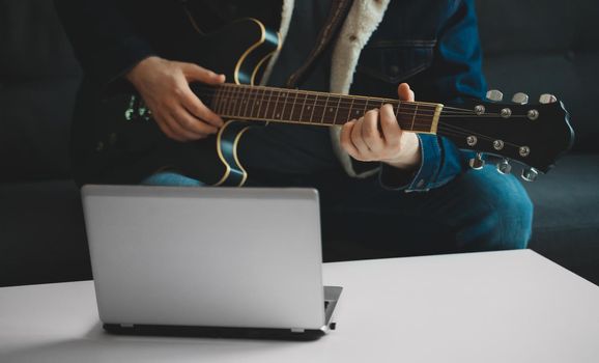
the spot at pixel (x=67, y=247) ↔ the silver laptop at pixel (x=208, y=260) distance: 0.64 m
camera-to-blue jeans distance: 1.80 m
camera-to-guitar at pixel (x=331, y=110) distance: 1.61 m
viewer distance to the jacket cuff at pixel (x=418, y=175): 1.65 m
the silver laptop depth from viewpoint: 1.28 m
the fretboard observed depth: 1.64 m
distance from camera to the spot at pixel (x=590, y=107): 2.32 m
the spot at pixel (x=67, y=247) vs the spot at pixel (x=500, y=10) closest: the spot at pixel (x=67, y=247)
